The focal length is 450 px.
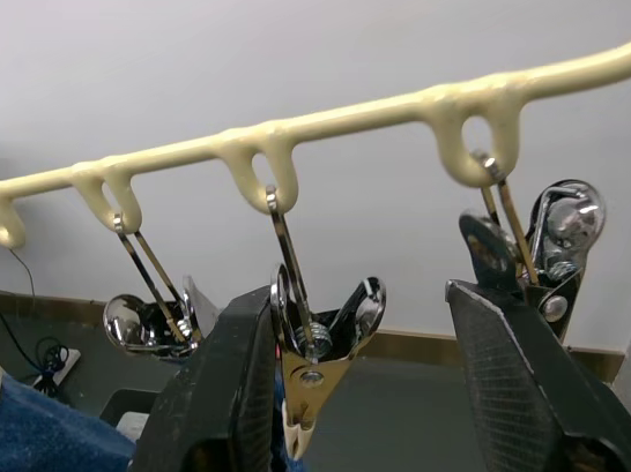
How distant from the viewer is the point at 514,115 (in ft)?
0.309

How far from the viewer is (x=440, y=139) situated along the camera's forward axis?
0.100 metres

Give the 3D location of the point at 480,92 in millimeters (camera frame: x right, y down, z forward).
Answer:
(34, -30, 93)

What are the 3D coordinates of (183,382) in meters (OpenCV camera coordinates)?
(-0.020, 0.023, 0.069)

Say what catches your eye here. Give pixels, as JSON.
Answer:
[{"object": "clip", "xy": [310, 377]}]

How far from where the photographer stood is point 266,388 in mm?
83

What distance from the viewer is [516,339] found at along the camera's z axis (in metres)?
0.071

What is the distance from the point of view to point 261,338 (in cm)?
8.3

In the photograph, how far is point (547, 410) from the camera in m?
0.061

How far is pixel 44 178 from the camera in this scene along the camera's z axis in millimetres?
133

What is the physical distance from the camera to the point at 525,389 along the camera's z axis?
0.218ft

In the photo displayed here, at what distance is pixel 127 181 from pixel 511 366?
106 mm

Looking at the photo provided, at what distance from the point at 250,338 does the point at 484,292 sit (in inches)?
1.90
